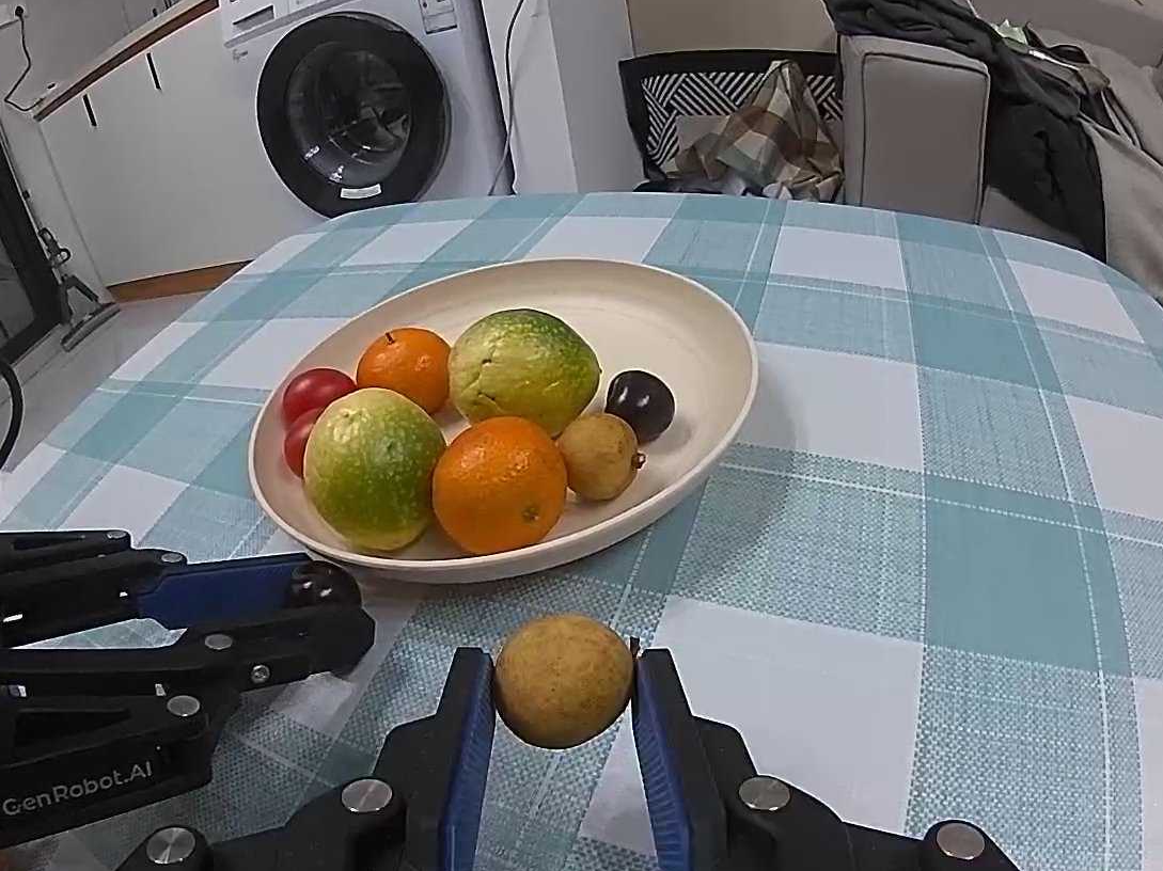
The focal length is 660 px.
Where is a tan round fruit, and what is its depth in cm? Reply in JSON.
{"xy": [565, 679], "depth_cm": 11.5}
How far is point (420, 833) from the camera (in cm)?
7.2
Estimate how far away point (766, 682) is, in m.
0.177
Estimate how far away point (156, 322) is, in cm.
194.8
